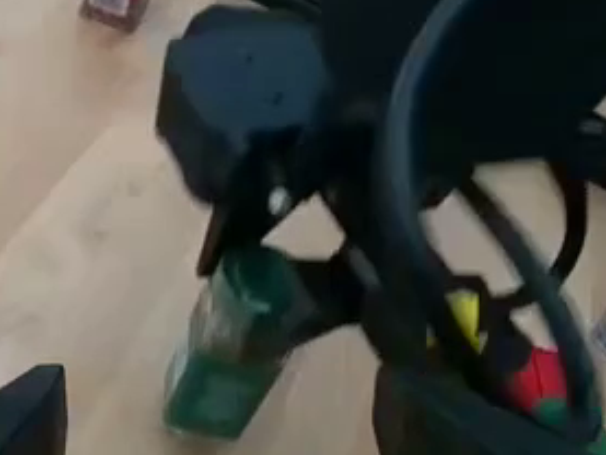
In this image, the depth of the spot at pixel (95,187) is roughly 0.450 m.
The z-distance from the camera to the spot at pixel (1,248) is 0.392 m.
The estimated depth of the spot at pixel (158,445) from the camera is 0.363 m.
